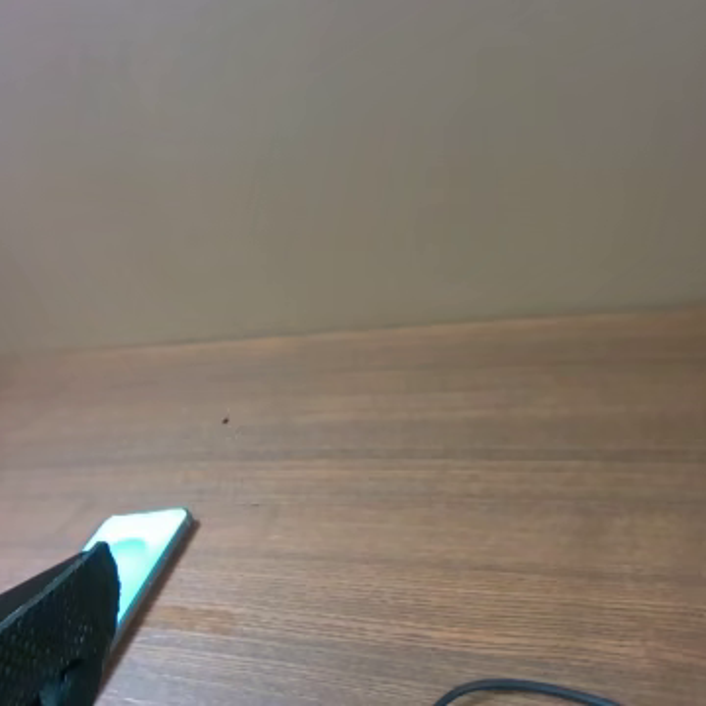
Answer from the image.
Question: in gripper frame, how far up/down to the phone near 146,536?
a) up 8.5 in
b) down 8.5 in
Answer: b

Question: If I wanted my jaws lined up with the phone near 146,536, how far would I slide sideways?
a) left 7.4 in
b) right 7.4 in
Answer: a

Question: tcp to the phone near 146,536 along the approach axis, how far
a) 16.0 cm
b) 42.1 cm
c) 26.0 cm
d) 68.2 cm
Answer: c

